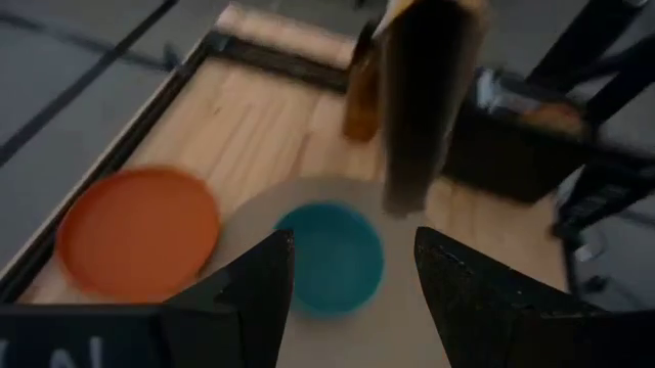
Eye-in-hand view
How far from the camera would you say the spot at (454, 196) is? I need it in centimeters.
58.5
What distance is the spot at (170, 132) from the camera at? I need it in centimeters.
56.9
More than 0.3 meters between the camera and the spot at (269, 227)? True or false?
True.
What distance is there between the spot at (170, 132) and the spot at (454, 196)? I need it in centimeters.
50.9
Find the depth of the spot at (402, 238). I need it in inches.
20.6
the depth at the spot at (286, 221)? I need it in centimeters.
44.4
